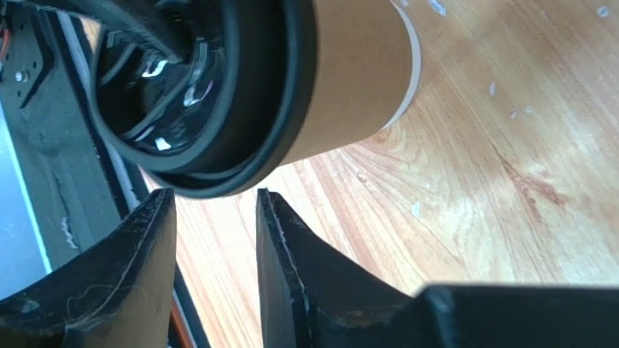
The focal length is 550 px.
Operator: What's the camera depth reading for pixel (385, 110), in centimetres? Leave out the unit.
Robot: 21
Operator: For this image, determine the depth of pixel (453, 62). Report lengths in centimetres. Leave out the unit.
Robot: 22
Operator: What distance is there between pixel (385, 110) and pixel (168, 147), in centimetres? Leave out the unit.
Robot: 9
Operator: camera to pixel (268, 156) distance pls
Report lengths in centimetres. Leave out the unit.
Robot: 15
